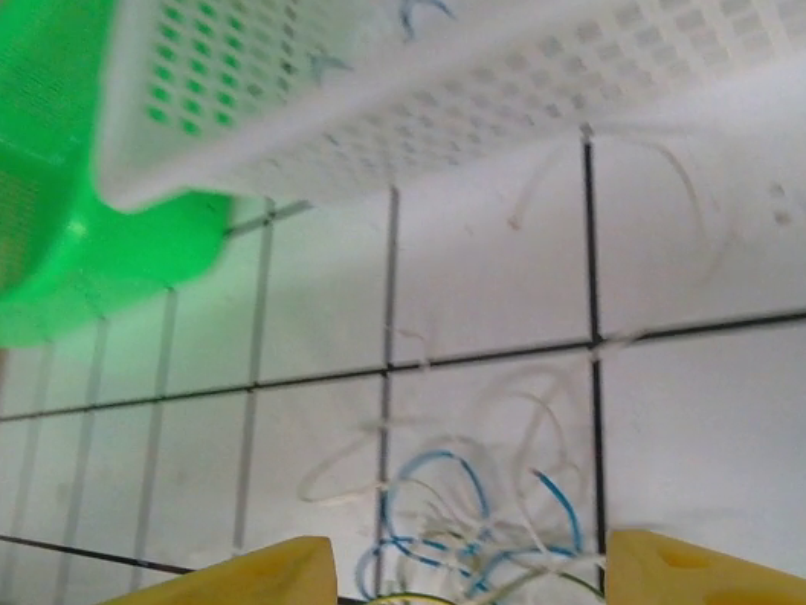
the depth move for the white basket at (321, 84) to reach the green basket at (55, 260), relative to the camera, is farther
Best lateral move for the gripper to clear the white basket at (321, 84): right.
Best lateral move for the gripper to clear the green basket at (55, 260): right.
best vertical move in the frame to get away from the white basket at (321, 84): down
